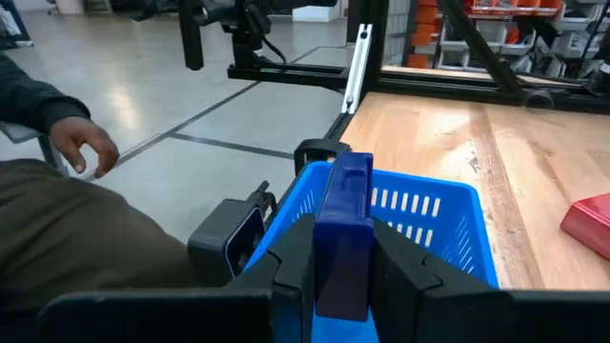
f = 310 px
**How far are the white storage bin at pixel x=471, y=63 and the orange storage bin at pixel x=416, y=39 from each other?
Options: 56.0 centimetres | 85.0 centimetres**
56.0 centimetres

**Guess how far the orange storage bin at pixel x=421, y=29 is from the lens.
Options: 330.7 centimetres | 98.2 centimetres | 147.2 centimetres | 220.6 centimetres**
220.6 centimetres

